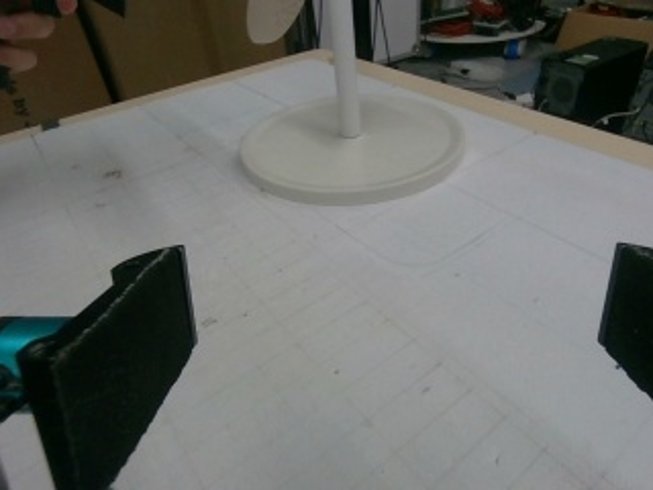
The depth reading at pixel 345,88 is 39.0cm.
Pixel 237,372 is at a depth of 22.7cm.
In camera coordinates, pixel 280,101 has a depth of 55.1cm.
